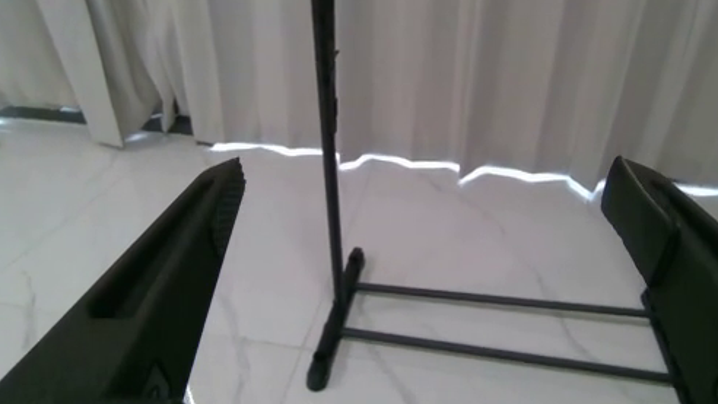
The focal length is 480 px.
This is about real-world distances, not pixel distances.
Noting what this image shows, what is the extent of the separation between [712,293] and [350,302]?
0.992 m

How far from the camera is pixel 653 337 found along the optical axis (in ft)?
3.316

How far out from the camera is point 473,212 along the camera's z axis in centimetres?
143.1

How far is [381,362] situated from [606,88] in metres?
1.051

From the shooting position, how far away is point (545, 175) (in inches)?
62.57

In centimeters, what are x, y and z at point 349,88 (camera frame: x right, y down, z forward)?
(-2.7, -38.1, 157.9)

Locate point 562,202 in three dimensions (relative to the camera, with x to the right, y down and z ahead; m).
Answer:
(0.653, 0.001, 1.471)

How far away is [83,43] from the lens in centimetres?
158.1

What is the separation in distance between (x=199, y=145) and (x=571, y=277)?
1.332 m

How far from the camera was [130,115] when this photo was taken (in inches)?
69.59

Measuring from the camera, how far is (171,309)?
0.158 meters

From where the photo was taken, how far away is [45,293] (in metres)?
1.161

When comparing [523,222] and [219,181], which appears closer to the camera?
[219,181]

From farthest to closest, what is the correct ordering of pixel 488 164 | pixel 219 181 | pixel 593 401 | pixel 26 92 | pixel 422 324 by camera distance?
1. pixel 26 92
2. pixel 488 164
3. pixel 422 324
4. pixel 593 401
5. pixel 219 181

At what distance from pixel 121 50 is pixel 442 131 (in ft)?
3.734

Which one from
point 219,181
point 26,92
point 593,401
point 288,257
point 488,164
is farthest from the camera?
point 26,92

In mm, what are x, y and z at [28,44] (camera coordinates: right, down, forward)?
(-1178, -565, 1728)

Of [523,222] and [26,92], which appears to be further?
[26,92]

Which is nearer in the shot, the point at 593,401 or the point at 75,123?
the point at 593,401

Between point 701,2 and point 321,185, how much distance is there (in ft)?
3.949

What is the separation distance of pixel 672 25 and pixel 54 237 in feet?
5.936

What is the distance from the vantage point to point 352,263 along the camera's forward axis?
118.8 cm

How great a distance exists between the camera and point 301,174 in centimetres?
160.5
